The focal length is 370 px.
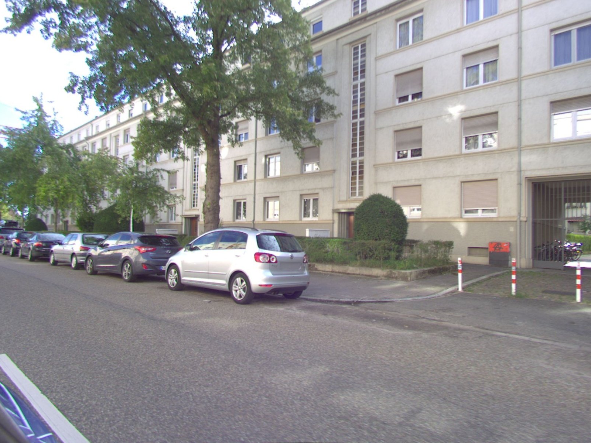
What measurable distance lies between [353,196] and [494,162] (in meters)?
7.97

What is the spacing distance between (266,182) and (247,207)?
19.4 ft

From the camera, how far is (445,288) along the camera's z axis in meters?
10.2

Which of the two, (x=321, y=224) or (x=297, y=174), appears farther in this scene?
(x=297, y=174)

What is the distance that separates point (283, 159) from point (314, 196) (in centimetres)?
379

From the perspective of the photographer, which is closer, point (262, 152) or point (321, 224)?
point (321, 224)

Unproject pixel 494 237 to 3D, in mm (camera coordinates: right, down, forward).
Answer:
(8857, 706, 16132)

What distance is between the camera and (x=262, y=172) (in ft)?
88.2

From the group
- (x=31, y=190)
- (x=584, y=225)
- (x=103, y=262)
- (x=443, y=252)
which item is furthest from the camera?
(x=584, y=225)

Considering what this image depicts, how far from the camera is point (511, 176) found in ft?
51.7

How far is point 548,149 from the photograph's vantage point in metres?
14.9

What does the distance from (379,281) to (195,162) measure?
91.3 feet

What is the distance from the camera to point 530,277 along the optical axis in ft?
41.0

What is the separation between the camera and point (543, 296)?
8966mm

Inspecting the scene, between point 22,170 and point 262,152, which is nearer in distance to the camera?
point 262,152

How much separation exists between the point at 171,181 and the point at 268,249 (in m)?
31.1

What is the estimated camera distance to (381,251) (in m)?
12.0

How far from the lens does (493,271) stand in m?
13.8

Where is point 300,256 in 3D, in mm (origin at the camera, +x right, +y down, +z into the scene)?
(119, 718, 7885)

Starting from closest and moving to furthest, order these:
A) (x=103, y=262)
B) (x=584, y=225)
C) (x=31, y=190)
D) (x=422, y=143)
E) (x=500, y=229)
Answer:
(x=103, y=262), (x=500, y=229), (x=422, y=143), (x=31, y=190), (x=584, y=225)

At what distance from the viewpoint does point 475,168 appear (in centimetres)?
1680

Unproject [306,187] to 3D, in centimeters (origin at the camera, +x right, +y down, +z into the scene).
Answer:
(71, -212, 2387)

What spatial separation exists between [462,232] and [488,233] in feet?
3.85
